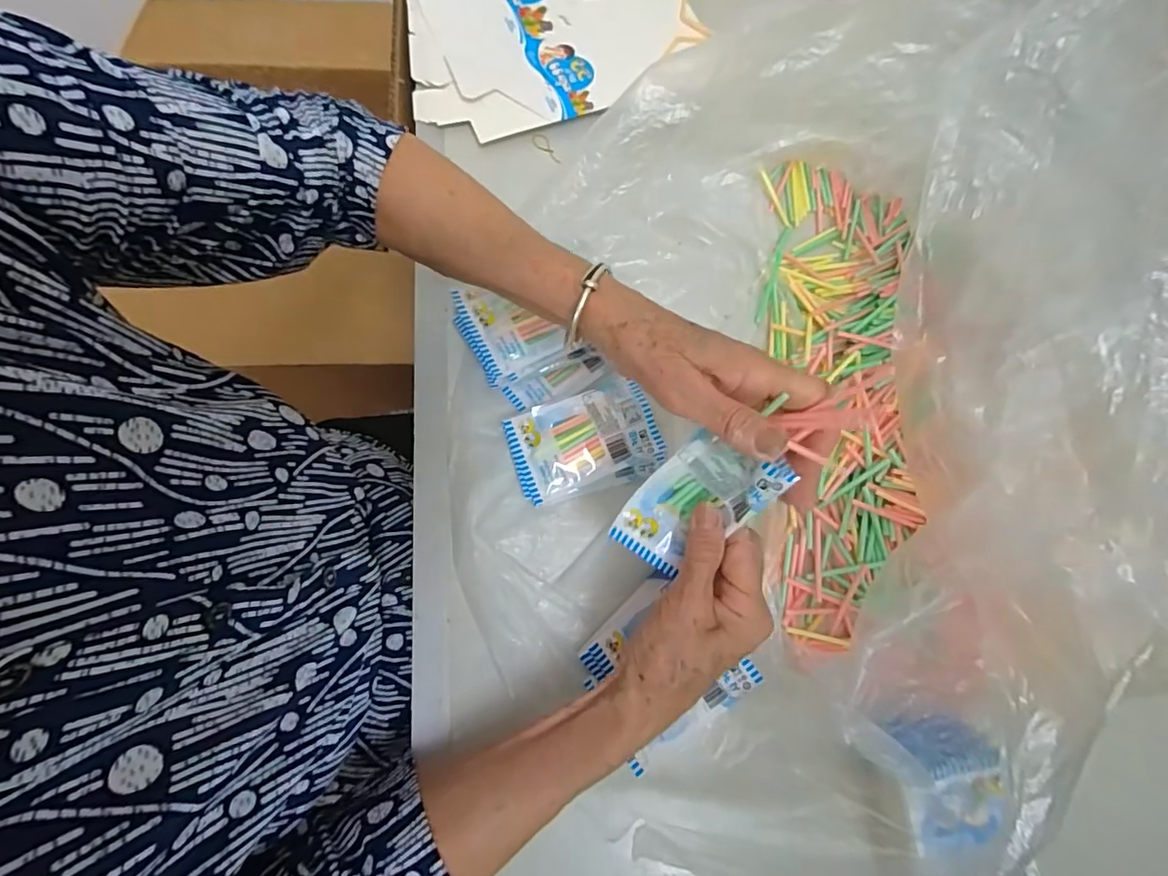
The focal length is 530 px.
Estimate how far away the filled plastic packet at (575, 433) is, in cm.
39.4
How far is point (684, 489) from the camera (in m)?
0.290
